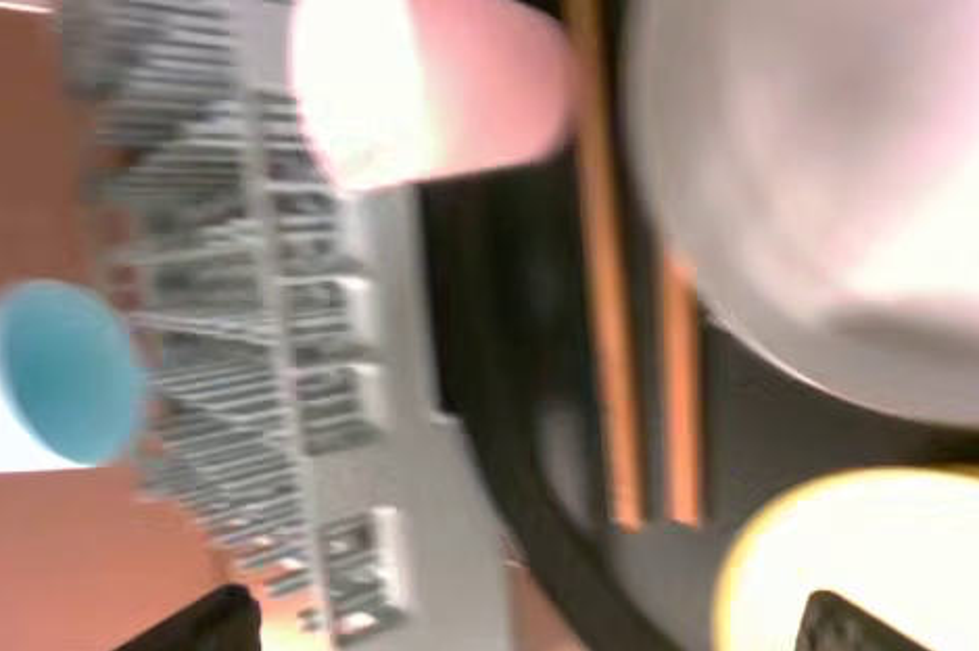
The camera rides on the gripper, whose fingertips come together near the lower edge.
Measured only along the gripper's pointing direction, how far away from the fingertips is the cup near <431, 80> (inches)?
6.3 in

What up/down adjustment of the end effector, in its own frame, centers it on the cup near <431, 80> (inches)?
up 2.6 in

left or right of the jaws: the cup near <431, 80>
left

